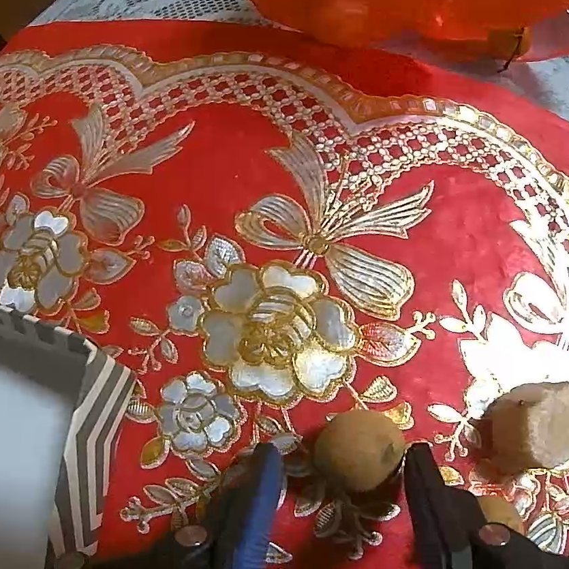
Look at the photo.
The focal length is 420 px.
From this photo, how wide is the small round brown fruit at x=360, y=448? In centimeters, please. 2.3 centimeters
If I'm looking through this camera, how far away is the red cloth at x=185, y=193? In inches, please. 5.8 inches
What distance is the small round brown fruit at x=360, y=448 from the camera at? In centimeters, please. 11.2 centimeters
